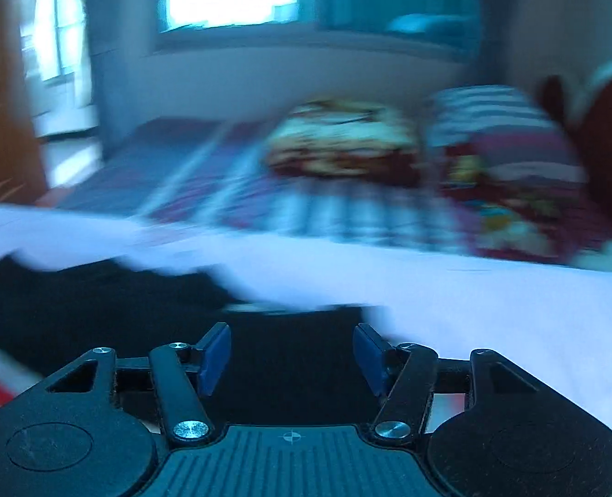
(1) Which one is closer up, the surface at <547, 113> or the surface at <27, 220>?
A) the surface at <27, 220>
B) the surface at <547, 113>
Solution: A) the surface at <27, 220>
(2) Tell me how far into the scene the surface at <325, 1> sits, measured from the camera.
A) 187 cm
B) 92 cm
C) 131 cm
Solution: C) 131 cm
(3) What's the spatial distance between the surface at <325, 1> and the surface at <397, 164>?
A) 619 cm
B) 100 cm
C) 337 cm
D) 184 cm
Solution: B) 100 cm
